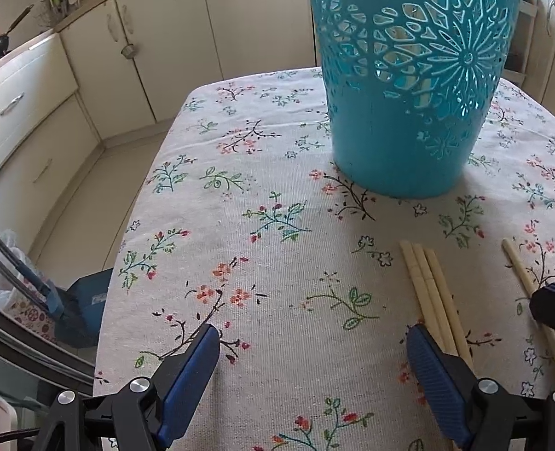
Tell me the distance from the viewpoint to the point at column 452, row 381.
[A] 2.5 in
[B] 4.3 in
[A]

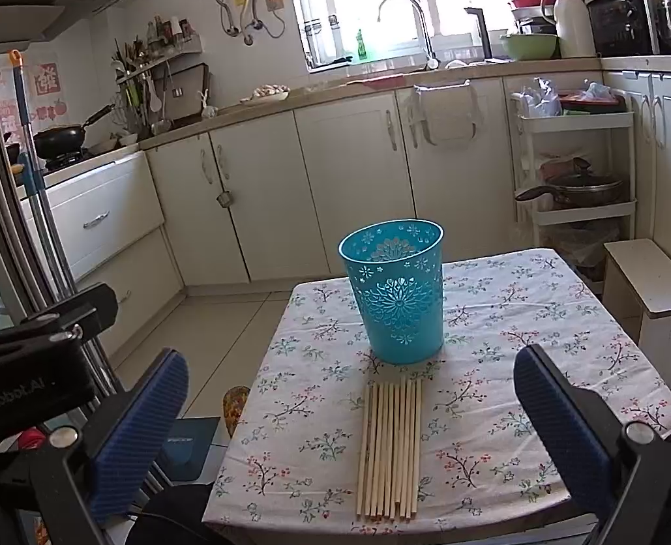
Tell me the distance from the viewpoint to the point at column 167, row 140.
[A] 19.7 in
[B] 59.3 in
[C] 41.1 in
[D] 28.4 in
[B]

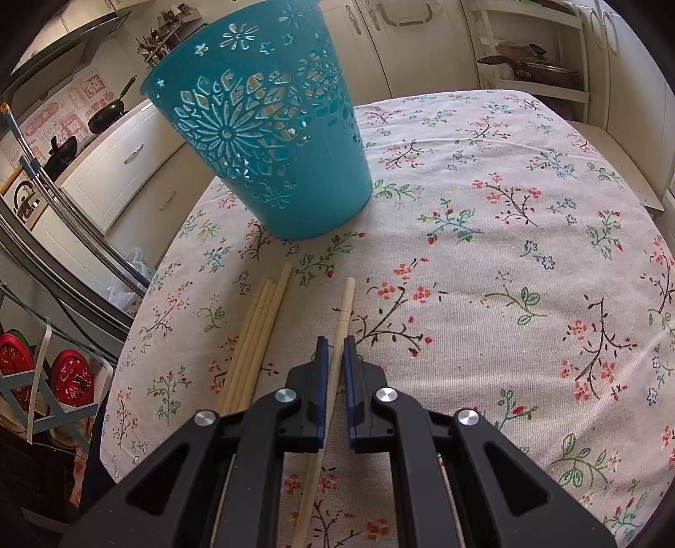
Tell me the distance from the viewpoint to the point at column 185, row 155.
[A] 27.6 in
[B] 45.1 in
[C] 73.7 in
[B]

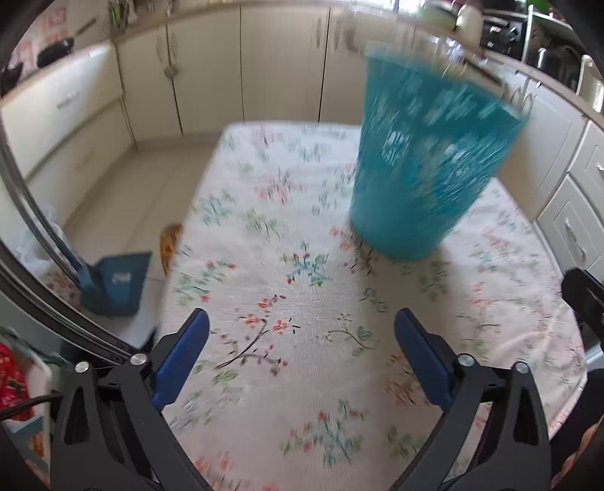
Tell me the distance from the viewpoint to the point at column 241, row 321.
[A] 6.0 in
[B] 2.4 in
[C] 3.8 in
[A]

